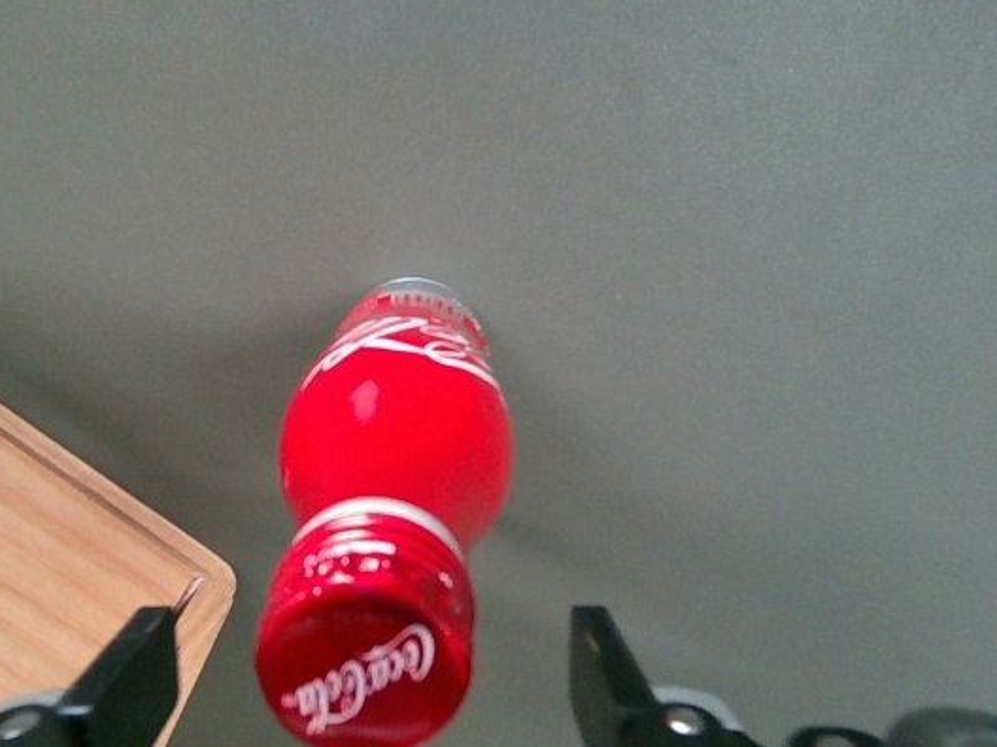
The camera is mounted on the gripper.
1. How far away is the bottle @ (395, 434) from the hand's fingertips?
1.9 inches
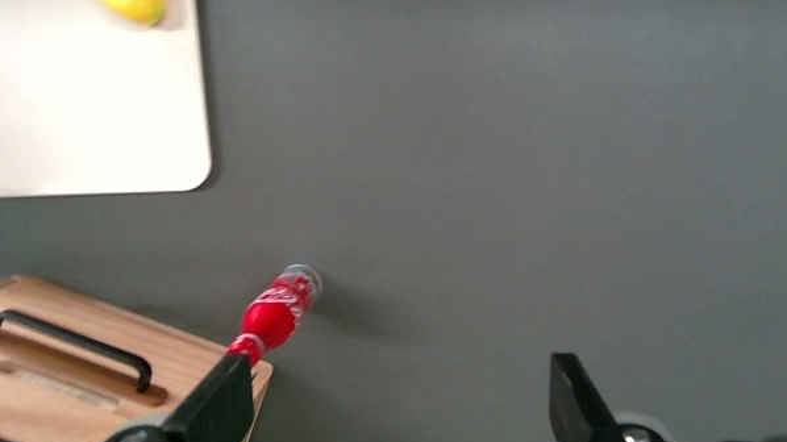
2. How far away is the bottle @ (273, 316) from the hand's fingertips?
14.9 inches
